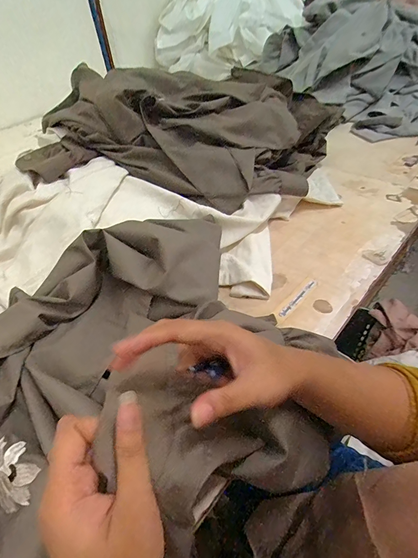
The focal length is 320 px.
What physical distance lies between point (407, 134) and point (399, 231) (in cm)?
42.5

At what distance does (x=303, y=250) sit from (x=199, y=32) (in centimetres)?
120.5

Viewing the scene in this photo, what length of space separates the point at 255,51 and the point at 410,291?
3.738 ft

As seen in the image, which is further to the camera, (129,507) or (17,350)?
(17,350)

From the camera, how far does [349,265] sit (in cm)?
50.6

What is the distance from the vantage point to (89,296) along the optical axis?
41.8cm

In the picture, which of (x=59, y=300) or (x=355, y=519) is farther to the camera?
(x=59, y=300)

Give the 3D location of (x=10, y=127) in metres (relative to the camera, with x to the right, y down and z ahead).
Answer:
(-0.647, -0.491, 1.041)

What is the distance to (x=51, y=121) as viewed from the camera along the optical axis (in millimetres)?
617

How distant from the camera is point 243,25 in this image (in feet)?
3.955

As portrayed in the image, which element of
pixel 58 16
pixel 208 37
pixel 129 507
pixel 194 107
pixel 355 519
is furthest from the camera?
pixel 208 37

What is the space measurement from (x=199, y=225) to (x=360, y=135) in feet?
2.014

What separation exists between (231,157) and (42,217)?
32.2 centimetres

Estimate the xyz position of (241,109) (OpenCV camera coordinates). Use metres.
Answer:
(0.061, -0.315, 0.595)

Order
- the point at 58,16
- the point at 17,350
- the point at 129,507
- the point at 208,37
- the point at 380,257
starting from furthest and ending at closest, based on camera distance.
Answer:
the point at 208,37 > the point at 58,16 > the point at 380,257 > the point at 17,350 > the point at 129,507

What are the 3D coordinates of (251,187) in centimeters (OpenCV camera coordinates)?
(7.4, -16.1, 56.2)

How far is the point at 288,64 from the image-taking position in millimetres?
1128

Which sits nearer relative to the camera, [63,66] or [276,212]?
[276,212]

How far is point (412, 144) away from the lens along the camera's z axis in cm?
78.1

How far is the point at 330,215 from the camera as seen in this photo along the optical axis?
60.3 cm

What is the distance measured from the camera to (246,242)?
54.5 cm

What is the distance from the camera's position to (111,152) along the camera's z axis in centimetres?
54.5

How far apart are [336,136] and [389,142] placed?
0.128 metres
